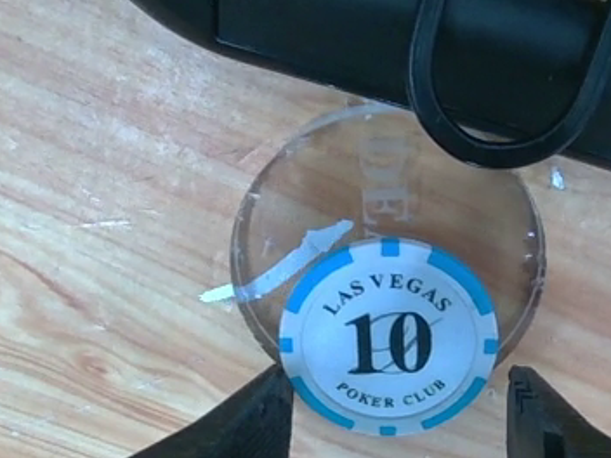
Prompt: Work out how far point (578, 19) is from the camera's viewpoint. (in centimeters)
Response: 10.4 cm

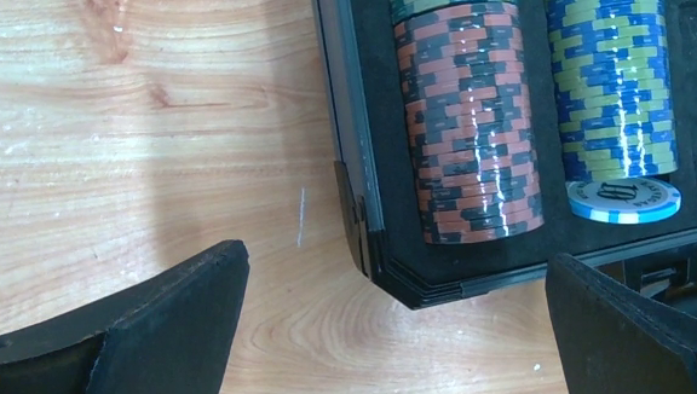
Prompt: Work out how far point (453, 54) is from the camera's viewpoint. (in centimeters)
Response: 14.3 cm

